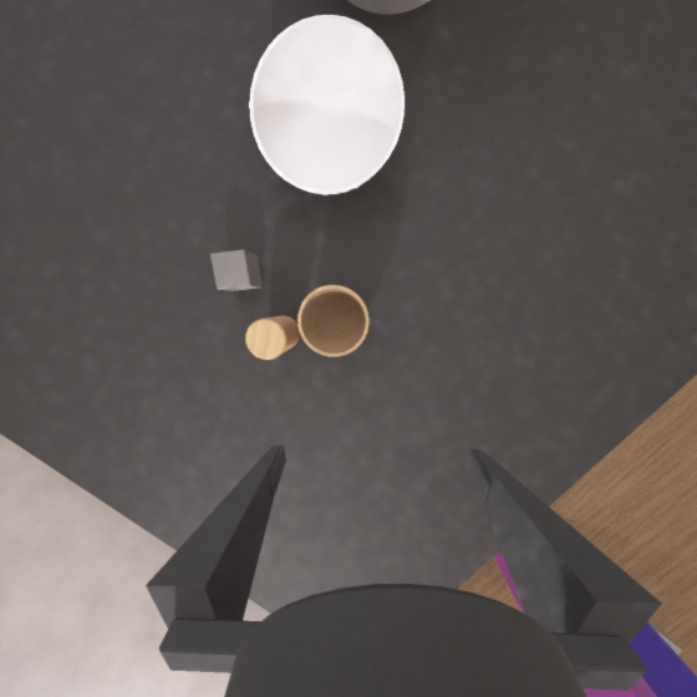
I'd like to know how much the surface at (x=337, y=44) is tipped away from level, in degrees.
62

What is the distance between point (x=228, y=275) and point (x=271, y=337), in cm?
8.4

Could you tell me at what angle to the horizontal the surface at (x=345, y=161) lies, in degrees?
2

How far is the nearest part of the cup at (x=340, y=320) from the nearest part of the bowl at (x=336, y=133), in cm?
8.6

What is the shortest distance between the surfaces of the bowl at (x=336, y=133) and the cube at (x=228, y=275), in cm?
7.7

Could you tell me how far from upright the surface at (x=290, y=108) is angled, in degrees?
53

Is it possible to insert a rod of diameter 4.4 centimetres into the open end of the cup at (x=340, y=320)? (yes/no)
Yes.

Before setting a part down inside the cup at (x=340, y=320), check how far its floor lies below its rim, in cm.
5.6

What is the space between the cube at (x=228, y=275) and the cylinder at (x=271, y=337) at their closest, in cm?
3.8

